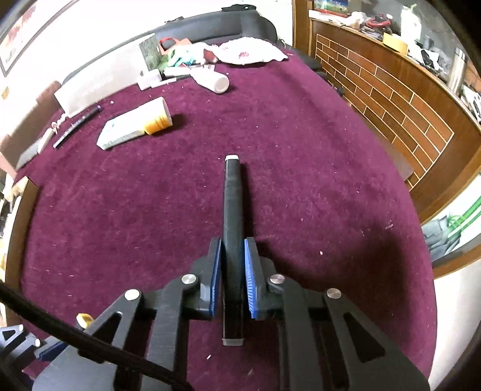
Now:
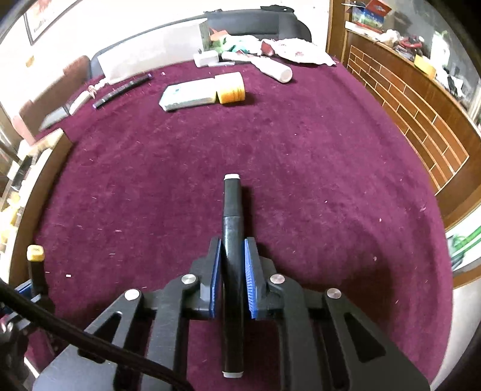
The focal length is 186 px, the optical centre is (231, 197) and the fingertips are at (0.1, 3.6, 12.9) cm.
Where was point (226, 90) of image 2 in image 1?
[149, 121]
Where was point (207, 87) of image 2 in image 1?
[138, 118]
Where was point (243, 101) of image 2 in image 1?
[171, 127]
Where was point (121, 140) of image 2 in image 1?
[72, 184]
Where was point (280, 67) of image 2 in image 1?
[215, 77]
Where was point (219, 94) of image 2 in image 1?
[144, 126]
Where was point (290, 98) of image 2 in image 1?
[223, 111]
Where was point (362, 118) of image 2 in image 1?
[310, 118]
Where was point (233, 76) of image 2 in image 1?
[155, 103]
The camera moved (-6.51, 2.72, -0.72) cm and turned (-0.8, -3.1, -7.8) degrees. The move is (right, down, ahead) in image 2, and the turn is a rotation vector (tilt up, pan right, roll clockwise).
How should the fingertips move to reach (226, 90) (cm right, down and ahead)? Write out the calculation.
In image 1: (149, 121)
Lens distortion: too large to triangulate
Estimated depth: about 20.0 cm
Right of the camera: about -0.5 cm
Down from the camera: about -13.0 cm
Offset = (right, down, depth) - fingertips = (-0.5, -13.0, 20.0) - (0.1, 3.6, 12.9) = (-0.6, -16.6, 7.1) cm
Between the fingers? no
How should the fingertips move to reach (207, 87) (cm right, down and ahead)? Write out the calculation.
In image 1: (138, 118)
Lens distortion: too large to triangulate
Estimated depth: about 22.2 cm
Right of the camera: about -3.2 cm
Down from the camera: about -15.1 cm
Offset = (right, down, depth) - fingertips = (-3.2, -15.1, 22.2) - (0.1, 3.6, 12.9) = (-3.3, -18.7, 9.3) cm
Between the fingers? no
